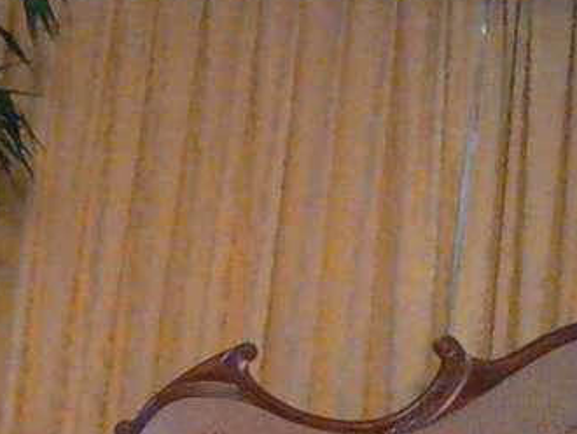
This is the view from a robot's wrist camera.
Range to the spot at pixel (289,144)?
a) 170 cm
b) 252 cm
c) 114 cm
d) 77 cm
b)
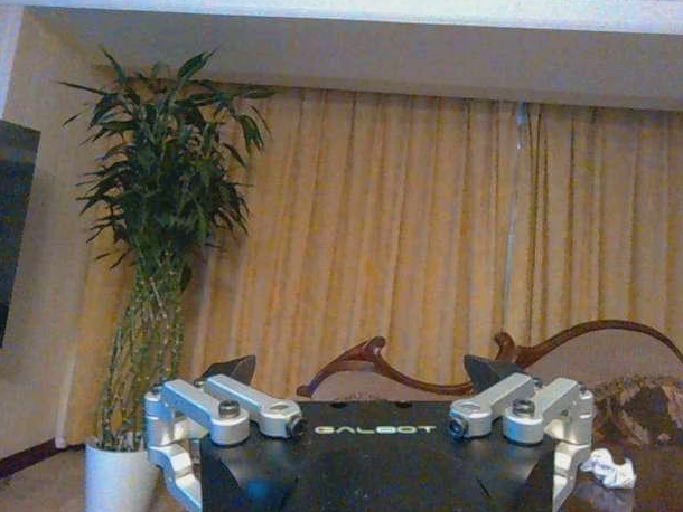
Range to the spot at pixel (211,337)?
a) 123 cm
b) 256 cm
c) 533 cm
b)
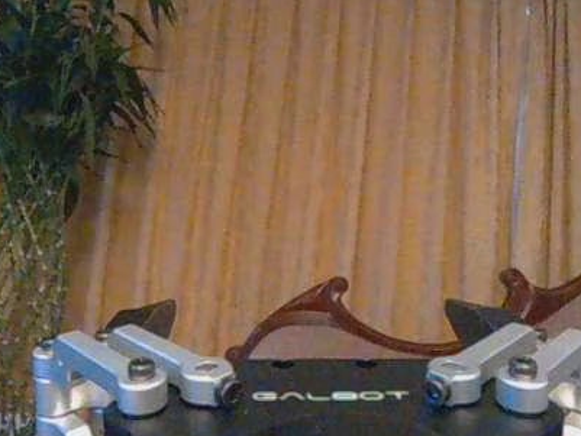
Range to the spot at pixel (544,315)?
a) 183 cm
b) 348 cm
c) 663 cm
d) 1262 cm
a)
